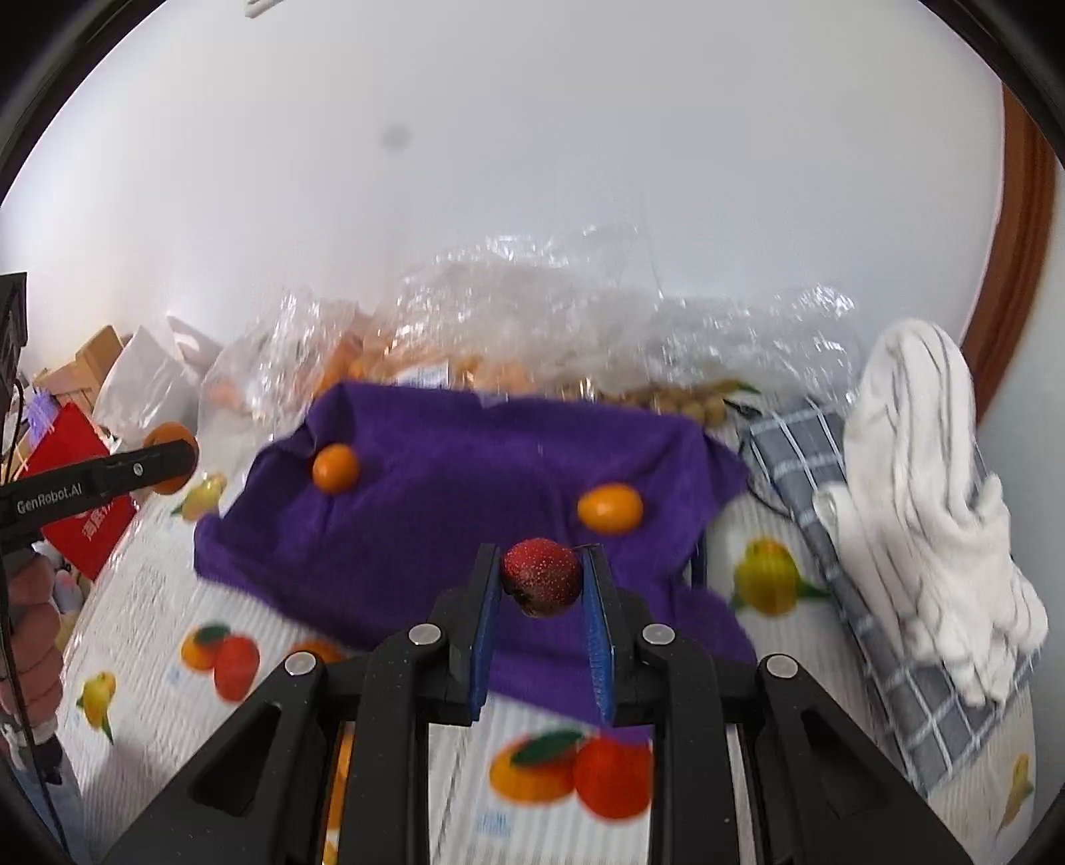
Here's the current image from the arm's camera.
Which sits in front relative to the camera, the small red fruit at (541, 571) or the purple towel at (456, 472)?
Answer:
small red fruit
Set the gripper width for the orange at (612, 509): how wide is it in m? Digits only.
Answer:
0.043
Judging from the image, how far is the small red fruit at (541, 571) from the grey checked towel at (797, 448) in m? Digits only.
Answer:
0.254
